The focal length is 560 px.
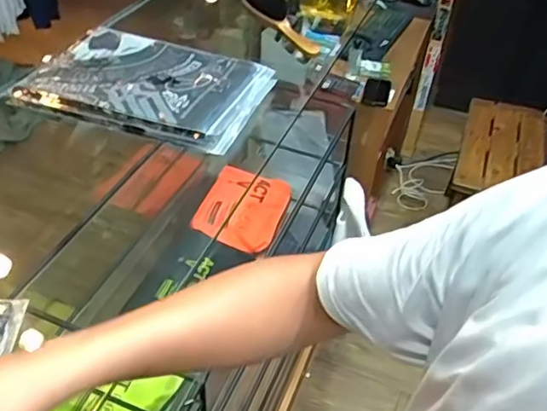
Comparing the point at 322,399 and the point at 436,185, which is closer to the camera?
the point at 322,399

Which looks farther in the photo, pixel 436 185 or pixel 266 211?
pixel 436 185

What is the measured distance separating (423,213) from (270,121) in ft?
3.08

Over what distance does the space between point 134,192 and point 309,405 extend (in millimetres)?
829

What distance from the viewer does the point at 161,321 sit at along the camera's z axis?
42.8cm

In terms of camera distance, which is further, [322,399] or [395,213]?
[395,213]

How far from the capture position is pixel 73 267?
2.19 meters

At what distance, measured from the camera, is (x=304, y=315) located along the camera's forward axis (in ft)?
1.51

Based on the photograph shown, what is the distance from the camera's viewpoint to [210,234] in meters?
1.43

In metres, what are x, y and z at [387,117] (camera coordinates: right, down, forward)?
(0.333, -0.258, 1.649)

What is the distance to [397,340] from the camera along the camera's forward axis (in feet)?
1.32

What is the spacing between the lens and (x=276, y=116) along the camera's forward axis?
5.495 ft

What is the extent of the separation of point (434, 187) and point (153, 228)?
1526 millimetres

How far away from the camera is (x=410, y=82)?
218.2 centimetres

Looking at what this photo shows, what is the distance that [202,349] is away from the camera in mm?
433

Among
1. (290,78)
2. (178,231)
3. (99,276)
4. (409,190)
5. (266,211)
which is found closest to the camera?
(178,231)

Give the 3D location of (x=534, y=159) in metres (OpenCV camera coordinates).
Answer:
(0.846, -0.150, 1.822)

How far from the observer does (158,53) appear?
84.5 cm

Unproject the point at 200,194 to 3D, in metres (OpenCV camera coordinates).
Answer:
(-0.186, -0.027, 1.434)

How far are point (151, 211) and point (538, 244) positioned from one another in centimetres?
127.6

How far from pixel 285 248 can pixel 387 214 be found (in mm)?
642

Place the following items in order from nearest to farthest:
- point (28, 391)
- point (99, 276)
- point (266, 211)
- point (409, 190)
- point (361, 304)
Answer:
point (28, 391) < point (361, 304) < point (266, 211) < point (99, 276) < point (409, 190)

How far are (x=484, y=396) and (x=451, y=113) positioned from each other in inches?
104.27
